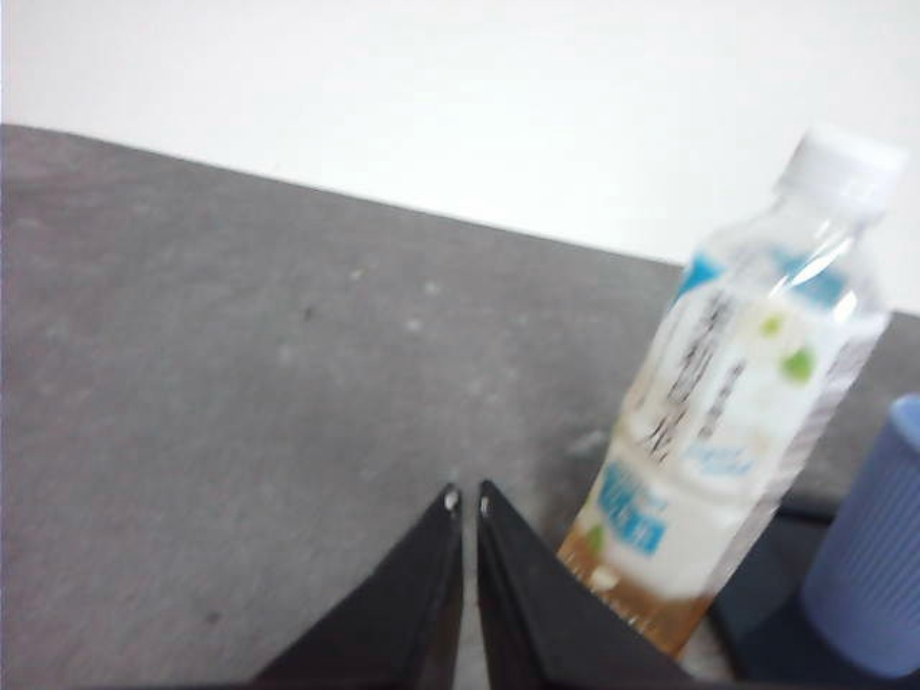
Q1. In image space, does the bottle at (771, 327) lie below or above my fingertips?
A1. above

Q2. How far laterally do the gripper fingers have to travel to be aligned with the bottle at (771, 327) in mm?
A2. 88 millimetres to the right

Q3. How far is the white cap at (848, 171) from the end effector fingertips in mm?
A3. roughly 148 millimetres

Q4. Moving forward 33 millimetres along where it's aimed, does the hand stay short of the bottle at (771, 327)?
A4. yes

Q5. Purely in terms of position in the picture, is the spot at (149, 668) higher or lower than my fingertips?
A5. lower

